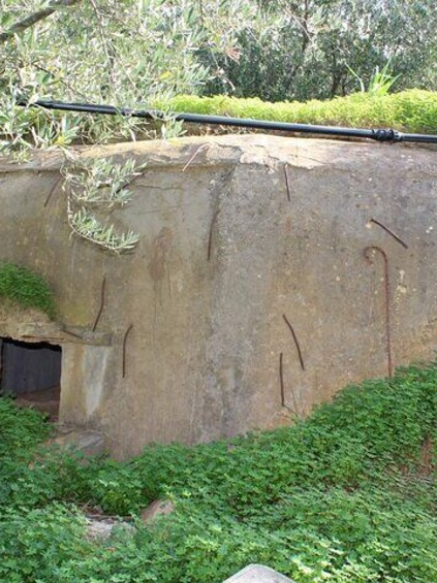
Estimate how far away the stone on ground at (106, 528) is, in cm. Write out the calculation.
Opposite edges: (84, 528), (135, 528)
Physical span ≈ 32.4 cm
Span in the image = 135 − 84 = 51 px
Focal length ≈ 790 px
Distance from the camera = focal length × physical span / span in the image = 790 × 32.4 / 51 = 501.9 cm
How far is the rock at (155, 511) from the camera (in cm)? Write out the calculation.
Opposite edges: (140, 518), (173, 501)
Physical span ≈ 25.3 cm
Span in the image = √((173 − 140)² + (518 − 501)²) = 37 px
Distance from the camera = focal length × physical span / span in the image = 790 × 25.3 / 37 = 540.2 cm
